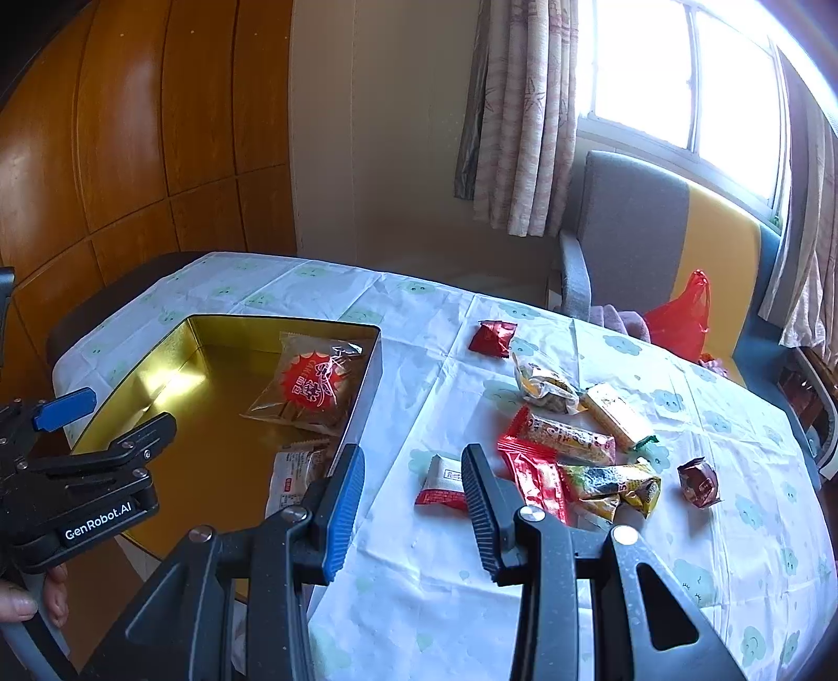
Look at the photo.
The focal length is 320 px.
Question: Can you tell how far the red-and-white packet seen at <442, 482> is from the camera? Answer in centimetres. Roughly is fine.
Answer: The red-and-white packet seen at <442, 482> sits about 24 cm away.

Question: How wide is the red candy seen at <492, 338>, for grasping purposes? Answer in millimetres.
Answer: 46 mm

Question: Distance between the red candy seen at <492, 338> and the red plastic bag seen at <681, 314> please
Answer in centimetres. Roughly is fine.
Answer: It comes to 57 cm.

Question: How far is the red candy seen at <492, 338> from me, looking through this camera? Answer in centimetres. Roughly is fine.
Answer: Estimated at 39 cm.

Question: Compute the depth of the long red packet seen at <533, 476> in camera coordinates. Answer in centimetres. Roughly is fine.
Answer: Close to 24 cm.

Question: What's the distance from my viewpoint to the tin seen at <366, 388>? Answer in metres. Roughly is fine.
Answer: About 0.28 m.

